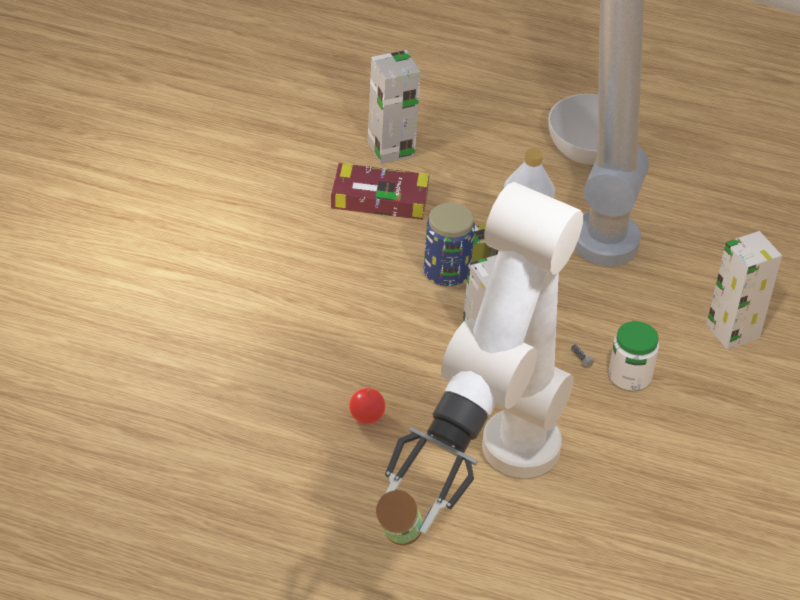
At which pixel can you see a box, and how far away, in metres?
(743, 289), 3.131 metres

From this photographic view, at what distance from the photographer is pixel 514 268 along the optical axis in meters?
2.600

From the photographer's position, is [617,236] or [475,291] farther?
[617,236]

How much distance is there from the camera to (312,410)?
10.128 ft

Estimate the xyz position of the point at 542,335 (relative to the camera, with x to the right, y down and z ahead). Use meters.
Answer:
(0.215, 0.053, 2.766)

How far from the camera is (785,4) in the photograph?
2.900 metres

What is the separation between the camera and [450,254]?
3252 mm

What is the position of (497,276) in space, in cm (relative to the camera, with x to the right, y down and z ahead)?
(13.9, -3.4, 262.0)

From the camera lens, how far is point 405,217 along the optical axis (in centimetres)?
343.8

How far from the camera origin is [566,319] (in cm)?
327.0

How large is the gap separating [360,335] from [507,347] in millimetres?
614

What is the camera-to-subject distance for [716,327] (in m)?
3.247

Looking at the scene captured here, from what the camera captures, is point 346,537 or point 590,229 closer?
point 346,537

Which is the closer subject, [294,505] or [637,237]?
[294,505]

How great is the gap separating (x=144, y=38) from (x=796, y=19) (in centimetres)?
139.1

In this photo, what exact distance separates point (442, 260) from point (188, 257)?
0.465 m

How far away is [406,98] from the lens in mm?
3452

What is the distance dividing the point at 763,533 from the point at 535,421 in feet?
1.355
